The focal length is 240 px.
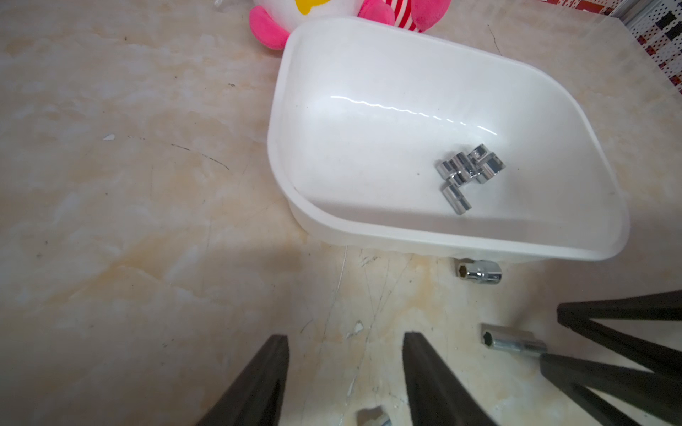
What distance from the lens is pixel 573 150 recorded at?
7.93 inches

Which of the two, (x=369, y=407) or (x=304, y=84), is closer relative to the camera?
(x=369, y=407)

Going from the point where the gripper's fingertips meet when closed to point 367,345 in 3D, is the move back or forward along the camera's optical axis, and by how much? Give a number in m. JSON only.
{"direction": "forward", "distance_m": 0.066}

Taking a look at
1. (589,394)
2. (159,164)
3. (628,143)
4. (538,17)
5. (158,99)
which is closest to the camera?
(589,394)

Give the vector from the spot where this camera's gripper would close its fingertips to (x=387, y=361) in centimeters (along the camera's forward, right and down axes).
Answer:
(6.4, 2.9, 4.4)

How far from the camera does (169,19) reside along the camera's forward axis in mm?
235

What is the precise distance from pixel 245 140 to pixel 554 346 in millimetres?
293

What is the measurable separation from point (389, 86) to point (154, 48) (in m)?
0.218

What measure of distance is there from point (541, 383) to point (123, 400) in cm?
26.7

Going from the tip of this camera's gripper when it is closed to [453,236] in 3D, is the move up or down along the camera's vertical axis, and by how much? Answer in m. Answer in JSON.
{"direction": "up", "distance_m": 0.037}

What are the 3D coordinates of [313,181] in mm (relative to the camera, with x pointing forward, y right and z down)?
(196, -25, -22)

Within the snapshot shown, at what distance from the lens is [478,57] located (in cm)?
20.7

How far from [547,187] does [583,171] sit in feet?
0.096

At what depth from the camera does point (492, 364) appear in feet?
0.569

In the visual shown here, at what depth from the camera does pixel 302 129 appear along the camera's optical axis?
0.210m

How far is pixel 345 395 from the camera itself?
148 millimetres

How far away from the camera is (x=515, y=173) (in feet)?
0.803

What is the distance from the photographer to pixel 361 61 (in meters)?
0.207

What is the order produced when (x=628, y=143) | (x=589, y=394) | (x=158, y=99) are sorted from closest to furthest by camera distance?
(x=589, y=394) < (x=158, y=99) < (x=628, y=143)

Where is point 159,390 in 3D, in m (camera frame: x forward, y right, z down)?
(0.131, -0.101, 0.092)

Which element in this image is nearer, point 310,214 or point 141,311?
point 310,214

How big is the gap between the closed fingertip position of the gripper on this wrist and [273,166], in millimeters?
84

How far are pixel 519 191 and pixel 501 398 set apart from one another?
0.556 feet

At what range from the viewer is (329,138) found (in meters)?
0.215

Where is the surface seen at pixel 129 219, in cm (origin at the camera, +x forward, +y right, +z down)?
(16.0, -14.4, 0.6)

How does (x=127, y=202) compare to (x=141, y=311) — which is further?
(x=127, y=202)

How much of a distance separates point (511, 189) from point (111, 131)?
1.142 ft
